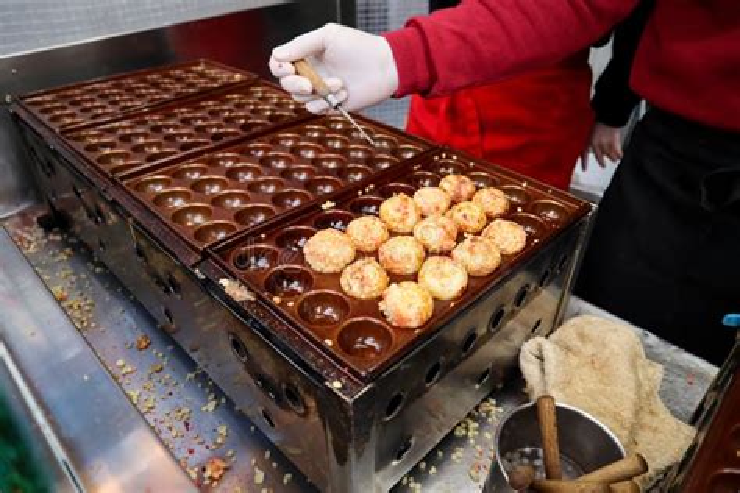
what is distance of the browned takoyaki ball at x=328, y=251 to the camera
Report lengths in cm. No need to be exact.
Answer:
Approximately 62cm
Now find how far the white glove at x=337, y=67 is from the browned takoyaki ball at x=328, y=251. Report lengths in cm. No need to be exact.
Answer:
Approximately 23cm
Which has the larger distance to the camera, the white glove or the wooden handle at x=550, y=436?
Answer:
The white glove
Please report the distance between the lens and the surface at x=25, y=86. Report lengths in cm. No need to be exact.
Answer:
Approximately 93cm
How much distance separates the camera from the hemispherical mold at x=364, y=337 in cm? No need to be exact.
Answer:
Approximately 57cm
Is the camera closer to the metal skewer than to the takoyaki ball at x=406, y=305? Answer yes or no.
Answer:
No
